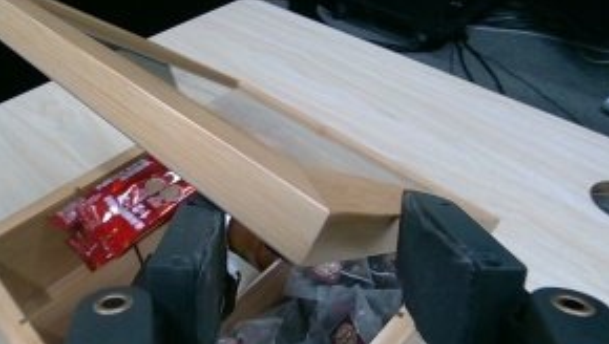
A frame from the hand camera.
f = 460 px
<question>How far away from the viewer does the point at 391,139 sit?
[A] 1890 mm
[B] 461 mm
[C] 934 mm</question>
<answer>[B] 461 mm</answer>
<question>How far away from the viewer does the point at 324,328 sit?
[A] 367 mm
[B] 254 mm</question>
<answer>[B] 254 mm</answer>
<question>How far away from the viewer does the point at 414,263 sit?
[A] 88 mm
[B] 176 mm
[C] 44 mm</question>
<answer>[A] 88 mm</answer>
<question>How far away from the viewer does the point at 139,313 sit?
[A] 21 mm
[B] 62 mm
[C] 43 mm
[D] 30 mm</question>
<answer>[B] 62 mm</answer>
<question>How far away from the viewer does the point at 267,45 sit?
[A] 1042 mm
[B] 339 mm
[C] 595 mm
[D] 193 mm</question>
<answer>[C] 595 mm</answer>
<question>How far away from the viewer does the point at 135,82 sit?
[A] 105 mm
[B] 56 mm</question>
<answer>[A] 105 mm</answer>
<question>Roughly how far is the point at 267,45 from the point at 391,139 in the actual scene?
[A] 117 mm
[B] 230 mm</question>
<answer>[B] 230 mm</answer>
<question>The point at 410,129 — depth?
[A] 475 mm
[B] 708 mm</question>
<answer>[A] 475 mm</answer>
